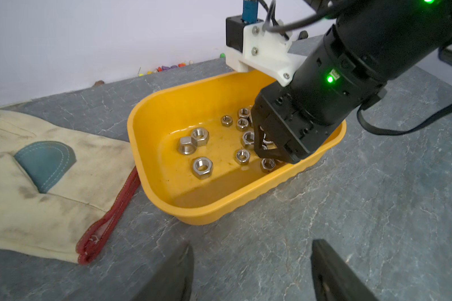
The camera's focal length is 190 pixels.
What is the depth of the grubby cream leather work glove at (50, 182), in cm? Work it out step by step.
True size ≈ 15.5 cm
Edges: (36, 255), (62, 128)
Size in pixels = √((62 − 36)² + (255 − 128)²) = 130 px
Distance from the camera = focal length × true size ÷ size in pixels = 190 × 15.5 ÷ 130 = 22.7 cm
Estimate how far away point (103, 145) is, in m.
0.254
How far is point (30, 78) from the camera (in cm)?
31.0
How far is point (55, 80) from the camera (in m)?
0.328
